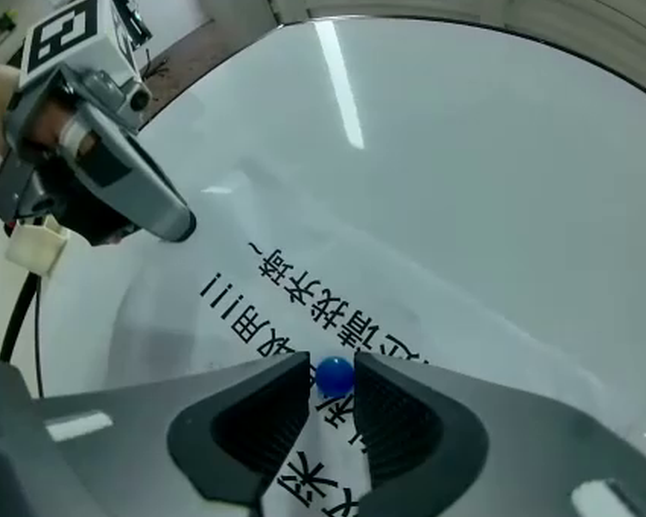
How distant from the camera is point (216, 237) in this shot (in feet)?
0.507

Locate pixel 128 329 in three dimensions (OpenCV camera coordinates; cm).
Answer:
(-15.0, 5.6, 14.6)

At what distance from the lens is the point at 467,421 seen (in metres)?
0.049

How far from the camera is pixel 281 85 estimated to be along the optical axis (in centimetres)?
23.5

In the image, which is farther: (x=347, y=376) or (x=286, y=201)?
(x=286, y=201)

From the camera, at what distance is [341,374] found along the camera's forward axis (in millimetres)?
109

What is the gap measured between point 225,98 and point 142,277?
0.262m

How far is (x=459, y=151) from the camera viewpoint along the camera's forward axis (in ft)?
0.439

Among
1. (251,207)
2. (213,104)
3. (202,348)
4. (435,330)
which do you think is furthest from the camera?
(213,104)

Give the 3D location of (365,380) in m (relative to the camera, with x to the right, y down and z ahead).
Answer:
(0.019, 0.056, 0.097)

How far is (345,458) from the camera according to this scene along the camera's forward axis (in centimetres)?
9.9

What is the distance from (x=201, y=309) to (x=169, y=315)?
28 mm

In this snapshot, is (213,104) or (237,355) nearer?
(237,355)

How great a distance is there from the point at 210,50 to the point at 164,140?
9.865 ft

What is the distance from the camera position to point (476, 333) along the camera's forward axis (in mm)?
96

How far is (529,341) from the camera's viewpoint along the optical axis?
8.6cm

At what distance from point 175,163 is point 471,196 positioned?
0.292m

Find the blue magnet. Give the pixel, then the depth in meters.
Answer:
[333, 376], 0.110 meters
